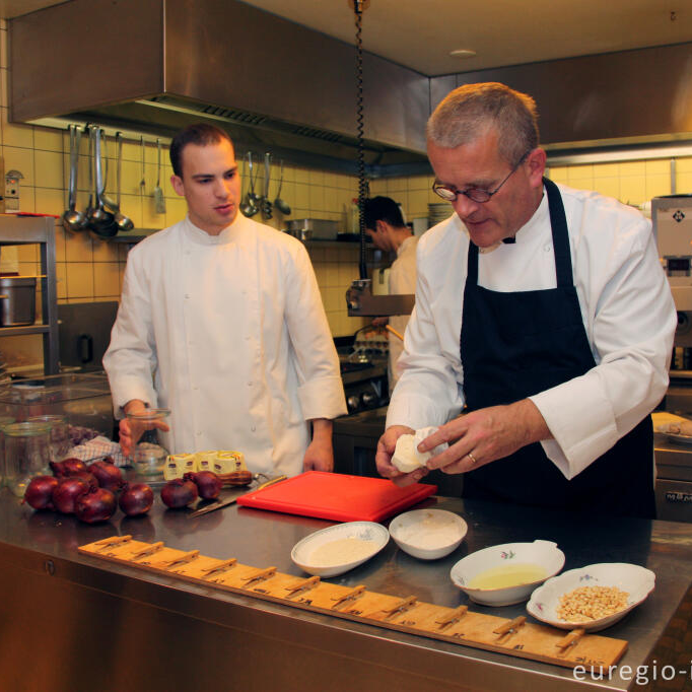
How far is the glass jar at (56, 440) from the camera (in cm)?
214.1
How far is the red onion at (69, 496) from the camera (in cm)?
177.8
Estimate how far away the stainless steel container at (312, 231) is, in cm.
522.7
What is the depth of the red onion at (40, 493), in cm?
181.2
